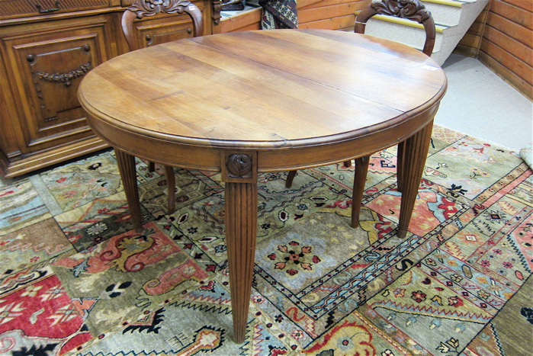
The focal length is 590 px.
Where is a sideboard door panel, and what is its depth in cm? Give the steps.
Pixel: (55, 81)
Edge pixels: (36, 149), (67, 29)
Span in the image = √((67 - 36)² + (149 - 29)²) = 124 px
True span ≈ 56.0 cm
Depth = focal length × true span / span in the image = 590 × 56.0 / 124 = 266.5 cm
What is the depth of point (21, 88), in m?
2.575
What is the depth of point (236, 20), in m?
3.823
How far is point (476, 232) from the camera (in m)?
2.405
